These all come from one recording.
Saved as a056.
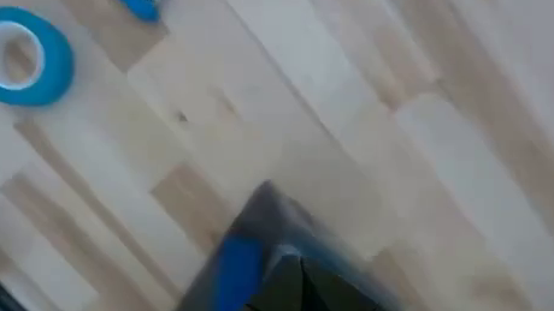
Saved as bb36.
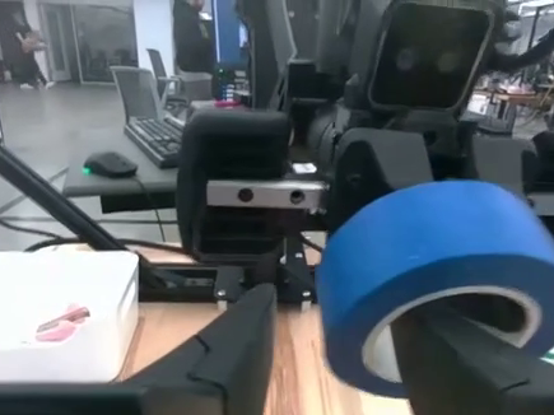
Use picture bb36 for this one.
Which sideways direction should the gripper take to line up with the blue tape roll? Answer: Right.
